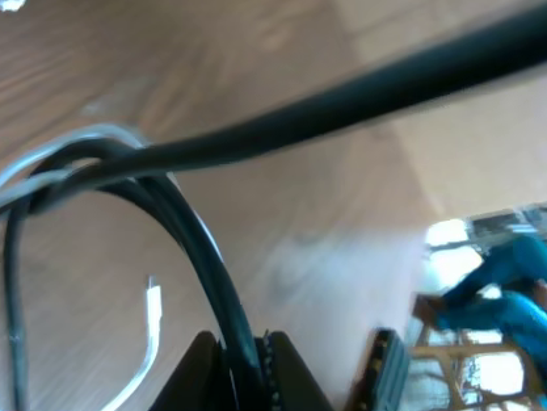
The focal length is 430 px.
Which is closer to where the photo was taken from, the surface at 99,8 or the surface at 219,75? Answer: the surface at 99,8
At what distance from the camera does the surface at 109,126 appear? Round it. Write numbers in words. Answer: thirteen inches
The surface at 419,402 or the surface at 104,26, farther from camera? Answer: the surface at 419,402
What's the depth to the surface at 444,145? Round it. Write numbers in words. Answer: thirty-one inches
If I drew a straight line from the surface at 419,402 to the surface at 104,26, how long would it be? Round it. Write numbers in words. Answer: eighty-four inches
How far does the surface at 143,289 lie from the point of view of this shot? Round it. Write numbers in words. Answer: thirteen inches
